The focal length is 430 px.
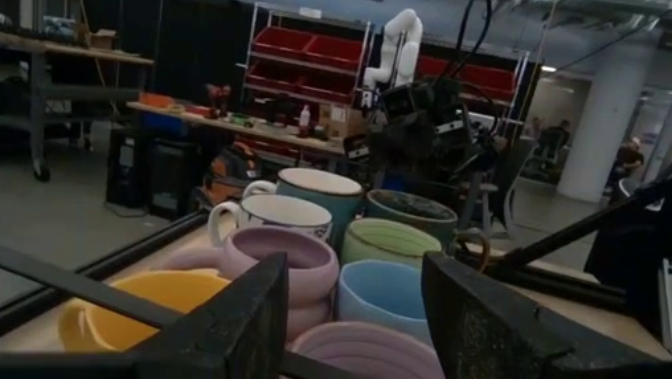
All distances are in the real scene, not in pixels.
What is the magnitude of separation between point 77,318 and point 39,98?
3.535 meters

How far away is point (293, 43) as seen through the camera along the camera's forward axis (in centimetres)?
363.8

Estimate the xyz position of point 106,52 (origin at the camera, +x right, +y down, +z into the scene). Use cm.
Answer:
(-184.5, -110.0, 338.0)

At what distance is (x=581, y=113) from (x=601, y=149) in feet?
1.429

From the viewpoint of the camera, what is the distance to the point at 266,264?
96mm

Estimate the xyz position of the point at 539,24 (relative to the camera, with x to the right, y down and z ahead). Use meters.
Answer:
(2.097, -1.702, 4.509)

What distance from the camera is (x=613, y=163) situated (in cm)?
462.5

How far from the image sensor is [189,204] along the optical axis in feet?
9.240

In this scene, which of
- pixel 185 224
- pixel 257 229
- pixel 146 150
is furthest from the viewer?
pixel 146 150

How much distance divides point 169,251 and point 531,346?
58.5cm

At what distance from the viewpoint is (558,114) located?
15.237ft

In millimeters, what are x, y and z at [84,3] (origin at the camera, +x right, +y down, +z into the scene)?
(-2371, -1749, 3949)

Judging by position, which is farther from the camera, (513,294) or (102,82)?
(102,82)

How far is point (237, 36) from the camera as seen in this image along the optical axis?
3.775 metres

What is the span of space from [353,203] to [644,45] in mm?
5285

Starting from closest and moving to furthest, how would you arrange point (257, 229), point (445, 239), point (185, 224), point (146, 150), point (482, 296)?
point (482, 296) < point (257, 229) < point (445, 239) < point (185, 224) < point (146, 150)

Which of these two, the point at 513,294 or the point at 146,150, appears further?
the point at 146,150

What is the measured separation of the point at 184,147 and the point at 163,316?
2.714m

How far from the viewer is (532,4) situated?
14.716 feet

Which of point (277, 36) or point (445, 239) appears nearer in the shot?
point (445, 239)

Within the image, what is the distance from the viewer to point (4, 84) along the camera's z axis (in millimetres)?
3100

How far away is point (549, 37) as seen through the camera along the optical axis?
4533 millimetres

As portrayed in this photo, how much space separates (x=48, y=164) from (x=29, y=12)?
6.097 ft
